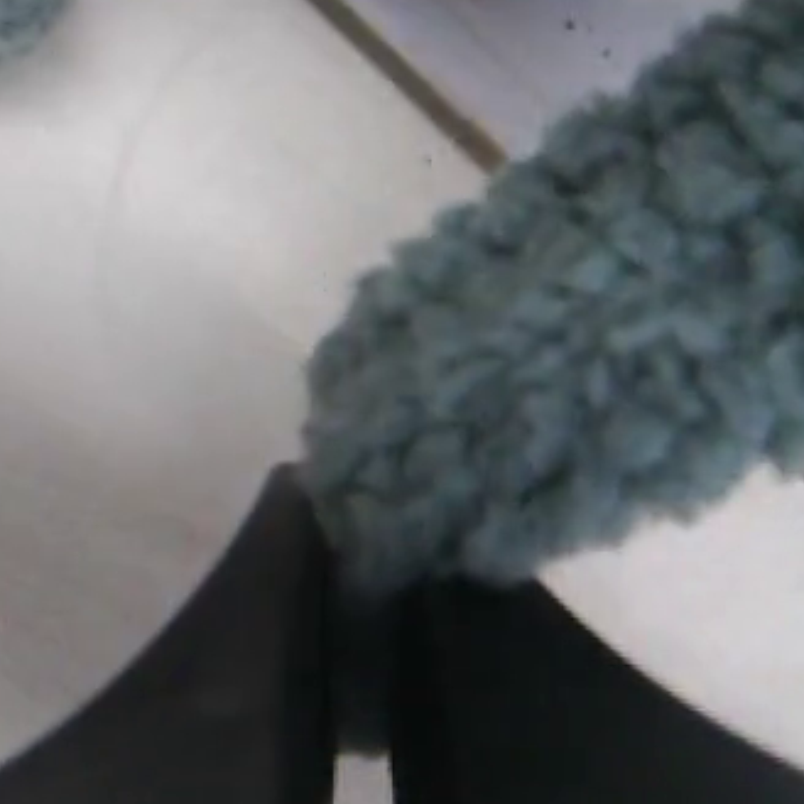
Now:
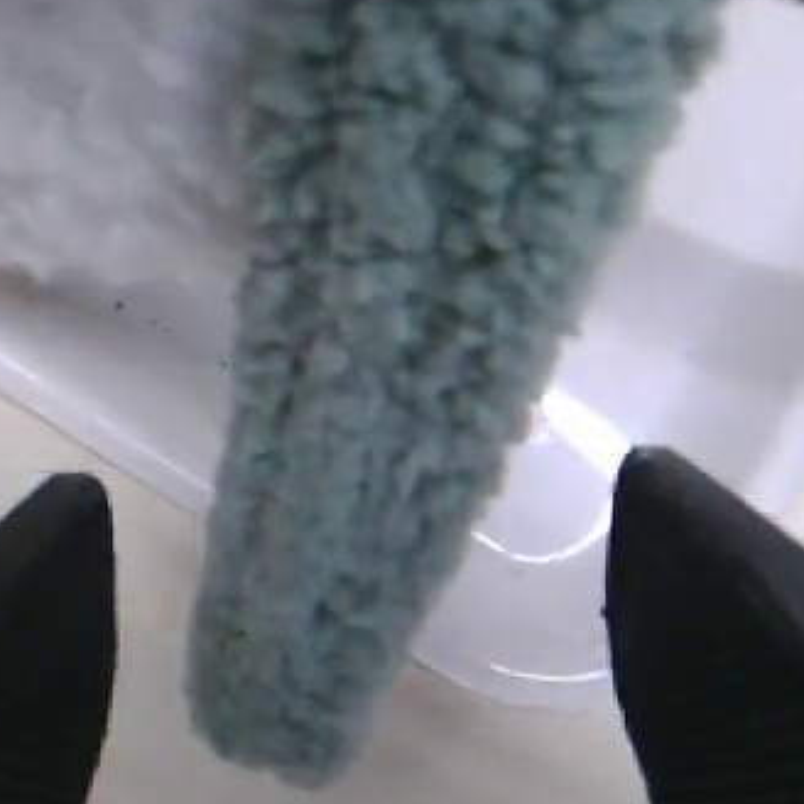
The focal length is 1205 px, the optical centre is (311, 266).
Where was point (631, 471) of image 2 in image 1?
on the gripper
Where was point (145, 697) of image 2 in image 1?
hidden
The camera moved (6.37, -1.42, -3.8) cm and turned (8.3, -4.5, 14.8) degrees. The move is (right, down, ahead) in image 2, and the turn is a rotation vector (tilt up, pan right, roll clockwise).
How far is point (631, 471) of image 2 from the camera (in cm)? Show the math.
Match in image 1: it moves with the camera, so can't triangulate
Depth by eye ≈ 11.2 cm
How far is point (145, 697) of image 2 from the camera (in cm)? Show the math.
Match in image 1: hidden, so can't triangulate
Depth by eye ≈ 18.7 cm
